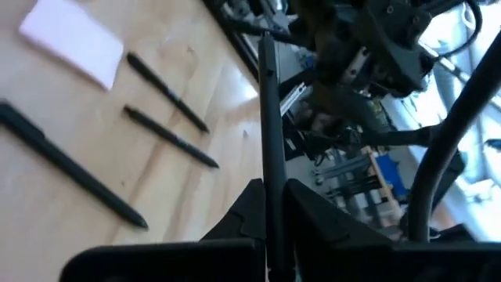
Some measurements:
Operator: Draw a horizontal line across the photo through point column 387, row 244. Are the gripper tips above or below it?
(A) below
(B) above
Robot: B
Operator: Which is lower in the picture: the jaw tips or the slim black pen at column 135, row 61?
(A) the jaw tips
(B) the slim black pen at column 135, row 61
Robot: A
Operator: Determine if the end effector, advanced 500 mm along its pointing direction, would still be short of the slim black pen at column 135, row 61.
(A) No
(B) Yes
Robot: A
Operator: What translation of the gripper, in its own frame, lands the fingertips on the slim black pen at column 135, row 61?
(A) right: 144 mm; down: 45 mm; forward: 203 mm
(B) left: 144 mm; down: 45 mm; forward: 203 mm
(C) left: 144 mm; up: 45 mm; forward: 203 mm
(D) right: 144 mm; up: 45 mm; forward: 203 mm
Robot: C
